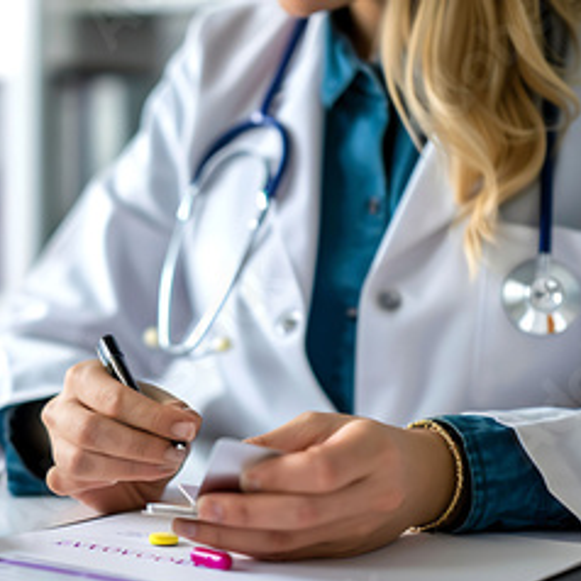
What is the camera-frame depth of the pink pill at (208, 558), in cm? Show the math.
Edge pixels: (189, 554), (233, 562)
Real span parallel to the image plane ≈ 2.6 cm
Apparent span = √((233 − 189)² + (562 − 554)²) = 45 px
Focal length ≈ 1330 px
Distance from the camera = focal length × real span ÷ apparent span = 1330 × 2.6 ÷ 45 = 76.8 cm
